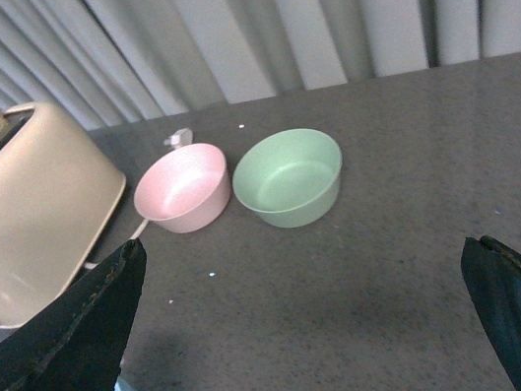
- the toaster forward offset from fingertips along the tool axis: 260 mm
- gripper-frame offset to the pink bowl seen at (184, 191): 107 mm left, 219 mm down and 340 mm forward
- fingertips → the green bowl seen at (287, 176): 361 mm
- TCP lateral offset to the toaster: 255 mm left
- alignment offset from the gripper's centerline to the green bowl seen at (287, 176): 22 mm right and 179 mm down
